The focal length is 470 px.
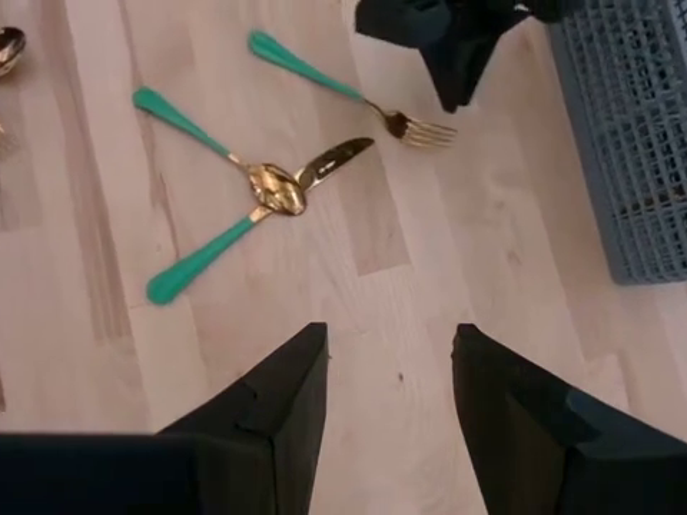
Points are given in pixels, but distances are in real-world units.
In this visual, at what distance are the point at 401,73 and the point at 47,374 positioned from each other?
39.2 cm

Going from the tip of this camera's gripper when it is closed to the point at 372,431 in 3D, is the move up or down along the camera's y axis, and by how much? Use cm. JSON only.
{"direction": "down", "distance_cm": 12.4}

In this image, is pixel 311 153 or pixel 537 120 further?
pixel 537 120

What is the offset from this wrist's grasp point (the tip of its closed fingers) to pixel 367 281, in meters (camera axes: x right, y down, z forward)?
(0.009, 0.001, 0.290)

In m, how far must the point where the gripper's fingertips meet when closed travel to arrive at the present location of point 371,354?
0.288

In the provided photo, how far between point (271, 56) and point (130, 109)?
0.425ft

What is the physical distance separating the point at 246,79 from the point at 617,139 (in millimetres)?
335

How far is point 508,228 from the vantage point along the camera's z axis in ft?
1.415

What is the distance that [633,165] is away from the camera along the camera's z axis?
1.301 feet

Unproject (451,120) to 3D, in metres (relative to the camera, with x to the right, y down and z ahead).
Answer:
(0.103, -0.130, 0.439)

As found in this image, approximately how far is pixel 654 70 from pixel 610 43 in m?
0.055

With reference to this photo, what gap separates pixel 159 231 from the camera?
1.234ft

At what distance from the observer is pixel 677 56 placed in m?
0.339

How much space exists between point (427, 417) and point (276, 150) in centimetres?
26.3

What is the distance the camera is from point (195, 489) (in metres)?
0.035

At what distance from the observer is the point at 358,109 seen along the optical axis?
1.392 ft

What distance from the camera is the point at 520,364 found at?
0.277 feet

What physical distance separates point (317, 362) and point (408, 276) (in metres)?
0.329

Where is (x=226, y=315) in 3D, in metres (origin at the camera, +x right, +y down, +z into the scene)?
(-0.094, 0.047, 0.374)

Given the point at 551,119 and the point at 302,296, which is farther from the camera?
the point at 551,119

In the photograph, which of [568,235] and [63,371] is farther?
[568,235]

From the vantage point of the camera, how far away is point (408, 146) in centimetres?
42.7

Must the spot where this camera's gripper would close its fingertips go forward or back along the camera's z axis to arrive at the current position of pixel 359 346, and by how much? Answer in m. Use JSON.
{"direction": "forward", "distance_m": 0.280}

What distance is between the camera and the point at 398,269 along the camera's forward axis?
40.6 cm

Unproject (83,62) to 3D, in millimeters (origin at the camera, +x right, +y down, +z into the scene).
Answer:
(-218, -164, 388)
